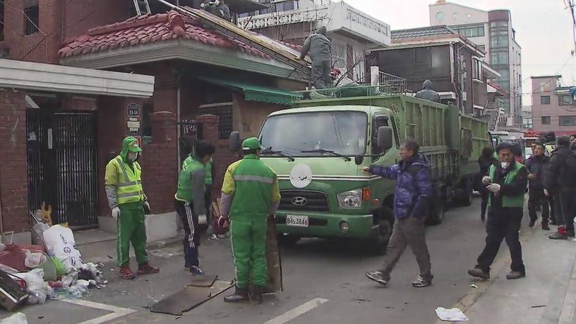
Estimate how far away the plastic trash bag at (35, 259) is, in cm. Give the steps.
Edges: (24, 259), (46, 259)
Actual size: about 27.3 cm
Size in the image = 46 - 24 = 22 px
Focal length: about 570 px
Distance = focal length * actual size / size in the image = 570 * 27.3 / 22 = 707.3 cm
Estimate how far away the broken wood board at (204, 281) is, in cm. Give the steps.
Edges: (189, 279), (216, 280)
Actual size: about 33.7 cm
Size in the image = sqrt((216 - 189)^2 + (280 - 279)^2) = 27 px
Distance = focal length * actual size / size in the image = 570 * 33.7 / 27 = 711.4 cm
